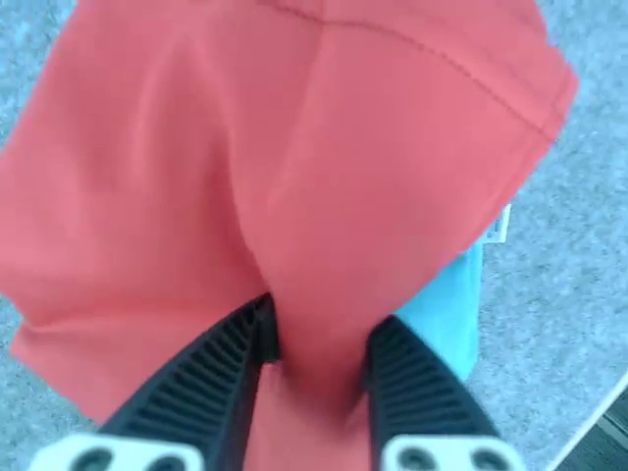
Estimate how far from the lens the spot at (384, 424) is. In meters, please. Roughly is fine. 0.08 m
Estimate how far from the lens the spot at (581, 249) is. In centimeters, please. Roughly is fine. 22 cm
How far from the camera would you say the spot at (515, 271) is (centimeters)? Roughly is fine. 22 cm
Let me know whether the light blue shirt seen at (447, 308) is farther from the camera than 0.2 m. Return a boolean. False
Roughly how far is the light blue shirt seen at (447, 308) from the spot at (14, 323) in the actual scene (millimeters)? 187 mm
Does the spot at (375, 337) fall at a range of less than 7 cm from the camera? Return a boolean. False
